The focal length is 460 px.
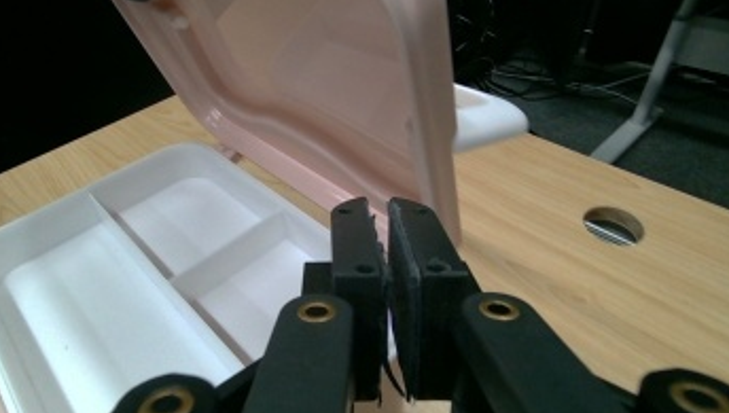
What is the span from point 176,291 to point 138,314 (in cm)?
2.5

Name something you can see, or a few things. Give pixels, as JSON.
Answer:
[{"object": "lid", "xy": [316, 66]}]

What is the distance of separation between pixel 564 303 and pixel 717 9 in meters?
1.502

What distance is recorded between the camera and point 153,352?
221 millimetres

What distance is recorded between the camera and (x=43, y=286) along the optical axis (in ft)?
0.826

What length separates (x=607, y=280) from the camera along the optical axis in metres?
0.380

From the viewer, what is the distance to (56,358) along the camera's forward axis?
22.0 cm

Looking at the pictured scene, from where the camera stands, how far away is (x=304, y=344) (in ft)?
0.206

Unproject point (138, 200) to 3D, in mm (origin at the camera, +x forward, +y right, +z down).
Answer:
(305, -154, -4)

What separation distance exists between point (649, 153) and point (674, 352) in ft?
4.617

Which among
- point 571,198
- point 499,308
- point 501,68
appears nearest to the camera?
point 499,308

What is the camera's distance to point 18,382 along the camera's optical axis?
0.189 metres

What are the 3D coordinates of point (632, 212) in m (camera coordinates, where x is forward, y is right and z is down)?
(0.435, 0.245, 0.006)

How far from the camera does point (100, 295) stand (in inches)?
9.75

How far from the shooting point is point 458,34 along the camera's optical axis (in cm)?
176.0

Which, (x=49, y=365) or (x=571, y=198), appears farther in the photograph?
(x=571, y=198)

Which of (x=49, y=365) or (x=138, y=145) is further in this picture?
(x=138, y=145)

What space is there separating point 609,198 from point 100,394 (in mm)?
443
